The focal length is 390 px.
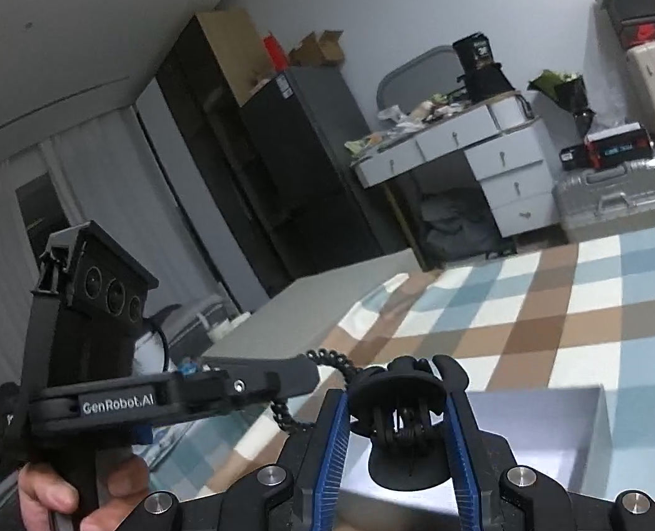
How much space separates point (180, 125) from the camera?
2.877 metres

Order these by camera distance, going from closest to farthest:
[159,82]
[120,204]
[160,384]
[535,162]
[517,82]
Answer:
1. [160,384]
2. [535,162]
3. [517,82]
4. [159,82]
5. [120,204]

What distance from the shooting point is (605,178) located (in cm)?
107.6

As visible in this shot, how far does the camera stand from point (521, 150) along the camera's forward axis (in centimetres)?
146.6

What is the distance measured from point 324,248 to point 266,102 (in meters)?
0.986

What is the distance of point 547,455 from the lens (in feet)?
0.679

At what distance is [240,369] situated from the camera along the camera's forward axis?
172 millimetres

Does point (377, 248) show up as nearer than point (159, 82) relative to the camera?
Yes

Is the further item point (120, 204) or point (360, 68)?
point (120, 204)

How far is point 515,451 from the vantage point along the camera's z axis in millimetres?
228

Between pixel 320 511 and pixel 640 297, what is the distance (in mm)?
394

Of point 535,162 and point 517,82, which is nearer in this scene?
point 535,162

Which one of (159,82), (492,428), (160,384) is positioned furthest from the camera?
(159,82)

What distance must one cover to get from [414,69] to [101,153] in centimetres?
276.0

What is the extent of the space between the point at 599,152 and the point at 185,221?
10.359 feet

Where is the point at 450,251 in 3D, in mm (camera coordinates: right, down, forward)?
(640, -81, 1954)

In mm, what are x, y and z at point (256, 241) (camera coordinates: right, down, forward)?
(-549, -186, 2943)

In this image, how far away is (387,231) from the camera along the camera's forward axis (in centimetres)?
220.2

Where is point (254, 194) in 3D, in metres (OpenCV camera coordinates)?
(-0.537, -0.509, 2.726)

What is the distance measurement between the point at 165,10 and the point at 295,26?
0.950 m

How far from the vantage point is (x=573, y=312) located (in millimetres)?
349

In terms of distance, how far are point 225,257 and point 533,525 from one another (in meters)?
3.331

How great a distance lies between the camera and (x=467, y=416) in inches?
3.69
